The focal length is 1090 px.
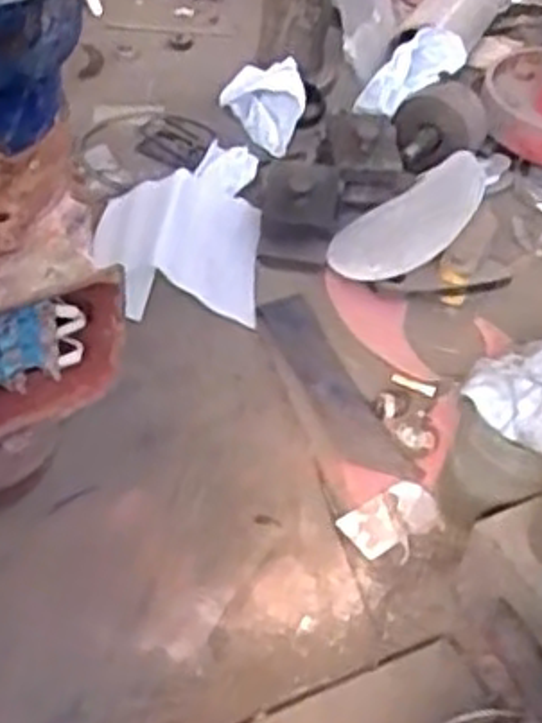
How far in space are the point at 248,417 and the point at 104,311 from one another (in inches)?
11.30

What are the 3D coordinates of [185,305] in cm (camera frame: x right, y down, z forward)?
(-7.5, -4.9, 94.8)

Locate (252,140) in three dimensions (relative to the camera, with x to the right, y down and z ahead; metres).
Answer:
(-0.021, -0.238, 1.161)

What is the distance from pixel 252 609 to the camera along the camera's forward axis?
0.78 metres

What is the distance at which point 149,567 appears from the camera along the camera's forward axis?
0.80m

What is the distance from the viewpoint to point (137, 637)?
75.9cm

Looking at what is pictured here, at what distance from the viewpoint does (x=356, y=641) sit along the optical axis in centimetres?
77.3

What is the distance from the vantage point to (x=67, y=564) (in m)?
0.79

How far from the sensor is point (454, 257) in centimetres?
99.7

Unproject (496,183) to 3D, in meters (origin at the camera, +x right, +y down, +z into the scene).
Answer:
(0.230, -0.183, 1.112)

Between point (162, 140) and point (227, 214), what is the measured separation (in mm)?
180

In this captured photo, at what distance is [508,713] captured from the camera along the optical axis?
0.73 meters

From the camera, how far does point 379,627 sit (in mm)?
787

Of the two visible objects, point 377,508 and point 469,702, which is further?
point 377,508

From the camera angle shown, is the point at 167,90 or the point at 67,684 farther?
the point at 167,90

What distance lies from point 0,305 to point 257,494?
12.66 inches

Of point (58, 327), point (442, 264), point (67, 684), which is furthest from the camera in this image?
point (442, 264)

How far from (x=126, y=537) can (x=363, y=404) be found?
227 millimetres

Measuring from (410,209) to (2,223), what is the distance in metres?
0.53

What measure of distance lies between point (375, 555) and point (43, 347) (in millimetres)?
316

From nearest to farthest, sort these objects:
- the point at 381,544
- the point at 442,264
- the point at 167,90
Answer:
the point at 381,544 → the point at 442,264 → the point at 167,90

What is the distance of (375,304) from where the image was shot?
997 mm
